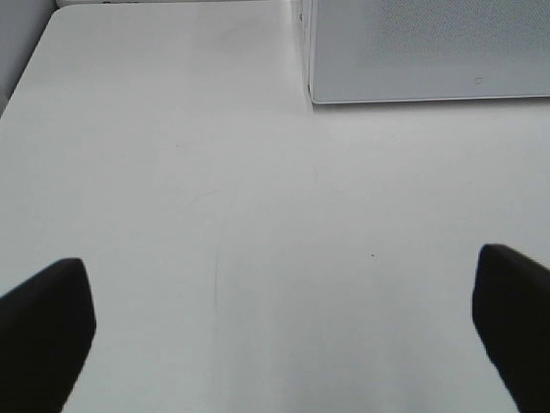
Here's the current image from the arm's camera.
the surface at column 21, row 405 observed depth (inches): 3.7
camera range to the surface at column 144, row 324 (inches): 15.4
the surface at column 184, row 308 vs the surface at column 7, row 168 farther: surface at column 7, row 168
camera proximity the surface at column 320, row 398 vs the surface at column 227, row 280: surface at column 320, row 398
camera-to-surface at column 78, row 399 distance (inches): 14.0
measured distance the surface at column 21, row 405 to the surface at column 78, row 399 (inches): 11.7
